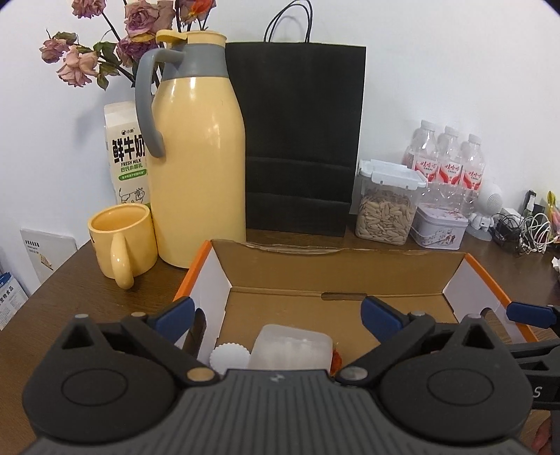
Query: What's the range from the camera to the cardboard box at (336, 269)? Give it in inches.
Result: 11.5 in.
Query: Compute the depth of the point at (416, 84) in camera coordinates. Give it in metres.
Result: 0.415 m.
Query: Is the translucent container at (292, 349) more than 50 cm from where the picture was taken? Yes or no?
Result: No.
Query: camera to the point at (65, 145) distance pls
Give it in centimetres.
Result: 53.4 cm.
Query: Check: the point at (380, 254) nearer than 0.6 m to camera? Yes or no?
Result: Yes.
